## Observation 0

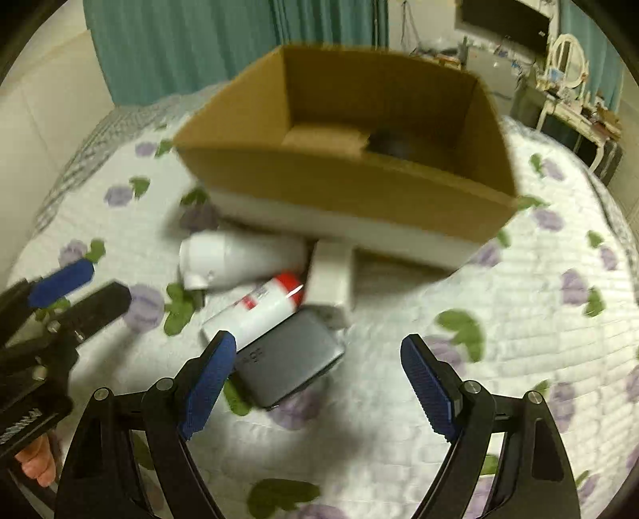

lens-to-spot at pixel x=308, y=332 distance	15.2 cm
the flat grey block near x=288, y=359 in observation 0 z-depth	14.3 cm
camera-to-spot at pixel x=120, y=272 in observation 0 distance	18.3 cm
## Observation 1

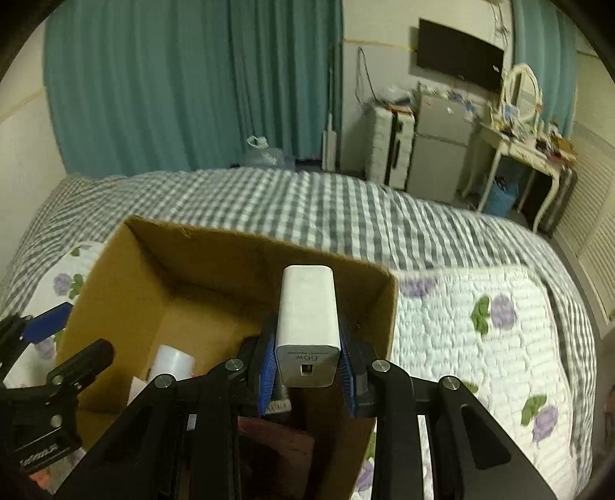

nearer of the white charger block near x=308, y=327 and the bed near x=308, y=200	the white charger block
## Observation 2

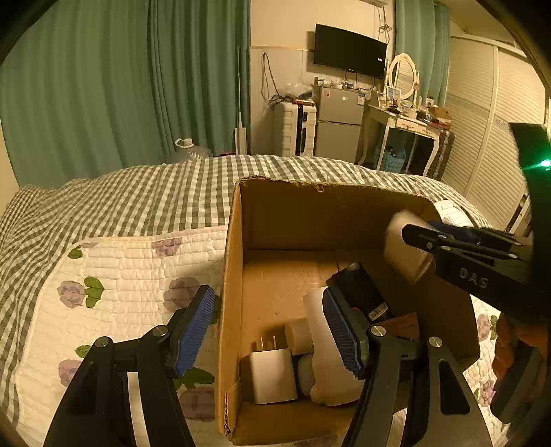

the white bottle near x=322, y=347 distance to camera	13.9 cm
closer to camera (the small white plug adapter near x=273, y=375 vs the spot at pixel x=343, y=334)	the spot at pixel x=343, y=334
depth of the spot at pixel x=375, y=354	6.1 cm
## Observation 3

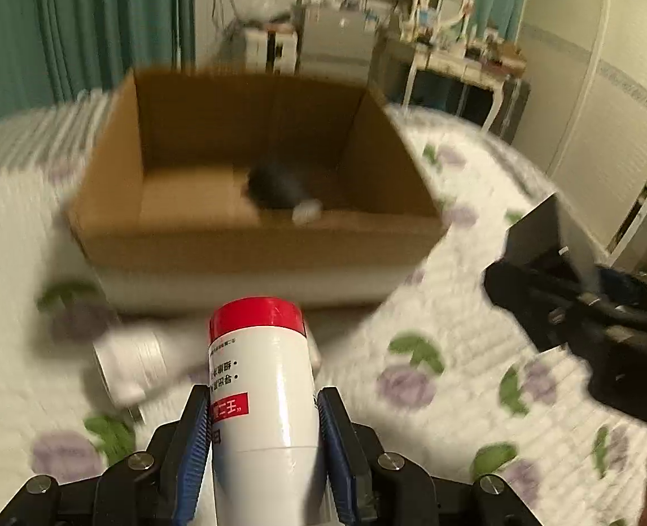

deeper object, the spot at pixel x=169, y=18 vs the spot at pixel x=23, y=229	the spot at pixel x=169, y=18
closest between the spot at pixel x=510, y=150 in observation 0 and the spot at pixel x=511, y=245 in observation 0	the spot at pixel x=510, y=150 in observation 0
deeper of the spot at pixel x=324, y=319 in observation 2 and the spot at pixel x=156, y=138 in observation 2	the spot at pixel x=156, y=138 in observation 2
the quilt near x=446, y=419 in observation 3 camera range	22.2 cm
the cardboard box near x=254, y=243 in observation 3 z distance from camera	18.6 cm
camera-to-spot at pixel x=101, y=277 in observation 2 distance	20.8 cm
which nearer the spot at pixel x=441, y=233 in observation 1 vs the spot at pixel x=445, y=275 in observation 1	the spot at pixel x=445, y=275 in observation 1
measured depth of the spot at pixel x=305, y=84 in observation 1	155.8 cm
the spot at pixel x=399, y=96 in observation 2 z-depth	144.3 cm
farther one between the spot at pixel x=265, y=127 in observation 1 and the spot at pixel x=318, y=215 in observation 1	the spot at pixel x=265, y=127 in observation 1
